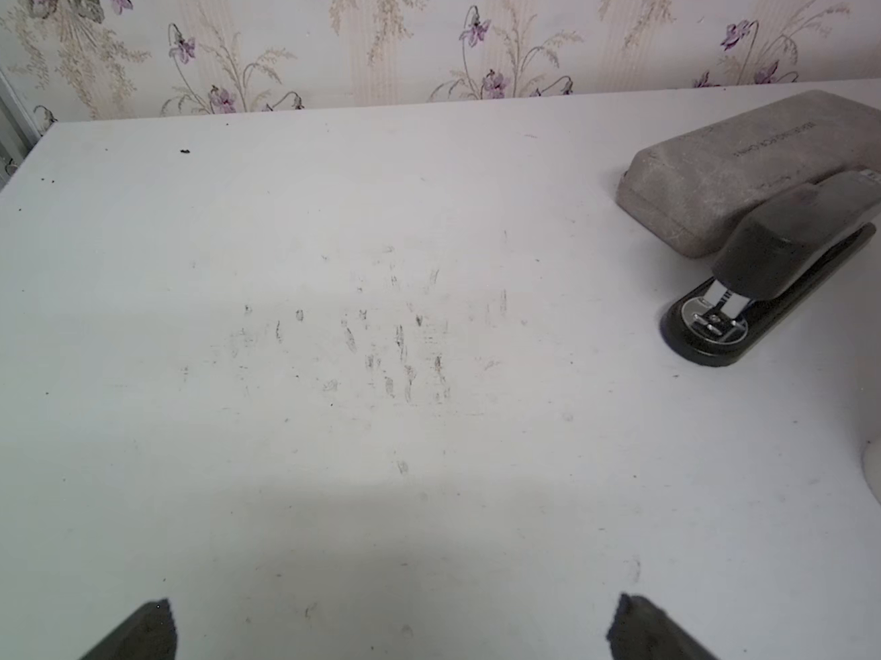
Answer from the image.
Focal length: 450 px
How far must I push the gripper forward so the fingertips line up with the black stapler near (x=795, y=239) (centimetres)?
11.2 cm
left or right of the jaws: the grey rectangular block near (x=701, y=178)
Right
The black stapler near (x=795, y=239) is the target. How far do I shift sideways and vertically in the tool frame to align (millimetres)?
Right by 152 mm and up by 51 mm
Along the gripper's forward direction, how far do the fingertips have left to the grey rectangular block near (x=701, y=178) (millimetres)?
196 mm
